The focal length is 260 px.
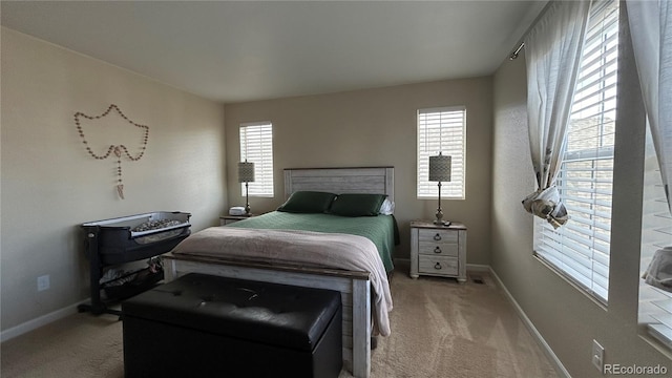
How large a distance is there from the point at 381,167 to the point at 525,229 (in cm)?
172

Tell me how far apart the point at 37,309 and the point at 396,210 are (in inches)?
142

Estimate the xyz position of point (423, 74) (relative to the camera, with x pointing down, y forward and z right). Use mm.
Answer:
(-1327, 2980, 1012)

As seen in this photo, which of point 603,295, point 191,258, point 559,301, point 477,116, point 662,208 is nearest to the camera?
point 662,208

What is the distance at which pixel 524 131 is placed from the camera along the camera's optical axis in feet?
6.97

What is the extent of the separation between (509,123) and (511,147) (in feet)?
0.79

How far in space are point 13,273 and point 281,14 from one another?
2.87m

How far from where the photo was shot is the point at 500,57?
2.55m

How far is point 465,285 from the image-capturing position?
2.79 m

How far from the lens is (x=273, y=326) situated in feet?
4.06

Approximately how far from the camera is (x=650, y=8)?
894 mm

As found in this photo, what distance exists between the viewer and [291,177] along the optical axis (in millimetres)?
3814

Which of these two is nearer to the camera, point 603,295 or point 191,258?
point 603,295

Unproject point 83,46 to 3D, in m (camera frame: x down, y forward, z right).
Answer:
(-1.25, 2.28, -2.23)

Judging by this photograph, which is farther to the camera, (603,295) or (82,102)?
(82,102)

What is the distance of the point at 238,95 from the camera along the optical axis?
3.71 metres

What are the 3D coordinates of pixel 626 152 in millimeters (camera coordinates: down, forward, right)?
(-153, 1093, 1229)

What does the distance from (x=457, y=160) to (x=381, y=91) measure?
1315mm

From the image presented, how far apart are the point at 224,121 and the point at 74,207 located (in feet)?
7.52

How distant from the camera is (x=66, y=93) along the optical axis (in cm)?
232

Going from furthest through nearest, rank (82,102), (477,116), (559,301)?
(477,116)
(82,102)
(559,301)

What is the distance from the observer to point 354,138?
357 centimetres

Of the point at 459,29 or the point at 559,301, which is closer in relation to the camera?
the point at 559,301
